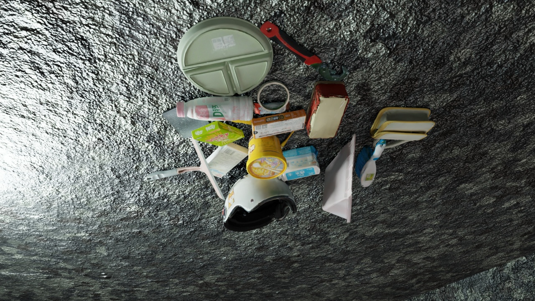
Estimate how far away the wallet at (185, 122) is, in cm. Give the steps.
Edge pixels: (162, 114), (209, 122)
Physical size ≈ 13.4 cm
Size in pixels = sqrt((209 - 162)^2 + (122 - 114)^2) = 48 px
Focal length ≈ 380 px
Depth = focal length * physical size / size in pixels = 380 * 13.4 / 48 = 106.1 cm
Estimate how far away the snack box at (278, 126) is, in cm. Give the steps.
Edge pixels: (252, 129), (305, 119)
Physical size ≈ 15.5 cm
Size in pixels = sqrt((305 - 252)^2 + (129 - 119)^2) = 54 px
Depth = focal length * physical size / size in pixels = 380 * 15.5 / 54 = 109.1 cm
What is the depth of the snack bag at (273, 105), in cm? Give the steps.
Edge pixels: (253, 108), (289, 107)
Physical size ≈ 9.8 cm
Size in pixels = sqrt((289 - 253)^2 + (108 - 107)^2) = 36 px
Depth = focal length * physical size / size in pixels = 380 * 9.8 / 36 = 103.4 cm
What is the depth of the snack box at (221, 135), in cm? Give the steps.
Edge pixels: (191, 131), (244, 136)
Physical size ≈ 14.9 cm
Size in pixels = sqrt((244 - 191)^2 + (136 - 131)^2) = 53 px
Depth = focal length * physical size / size in pixels = 380 * 14.9 / 53 = 106.8 cm
